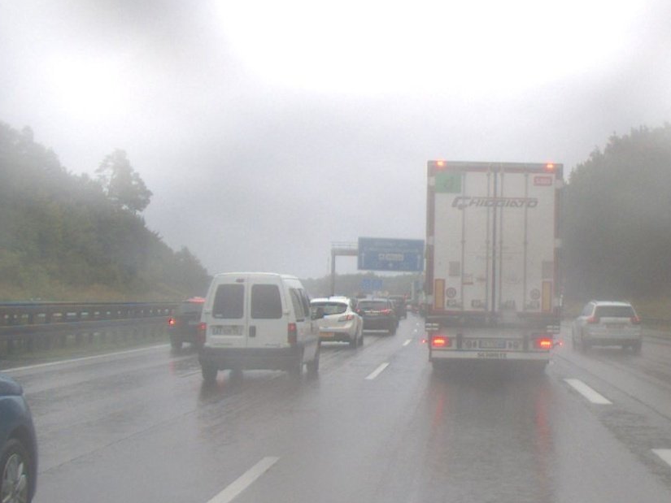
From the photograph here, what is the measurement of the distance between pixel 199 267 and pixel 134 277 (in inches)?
43.3

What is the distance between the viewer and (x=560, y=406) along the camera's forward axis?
80.1 ft

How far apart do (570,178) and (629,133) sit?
138cm

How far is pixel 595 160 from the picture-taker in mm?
24390

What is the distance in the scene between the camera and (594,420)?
24.3m

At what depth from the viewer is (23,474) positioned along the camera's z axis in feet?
27.2

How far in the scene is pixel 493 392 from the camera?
80.9 ft

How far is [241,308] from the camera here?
23.3m

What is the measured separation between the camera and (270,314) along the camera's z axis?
23259 mm

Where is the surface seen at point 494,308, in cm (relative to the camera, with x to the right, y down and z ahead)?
(302, 103, 2472)

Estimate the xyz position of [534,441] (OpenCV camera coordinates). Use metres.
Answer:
(3.75, 3.44, 24.51)

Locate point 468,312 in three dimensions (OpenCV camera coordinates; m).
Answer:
(2.50, 1.09, 24.76)

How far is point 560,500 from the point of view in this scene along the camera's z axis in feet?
79.8

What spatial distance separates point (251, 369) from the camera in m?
23.7
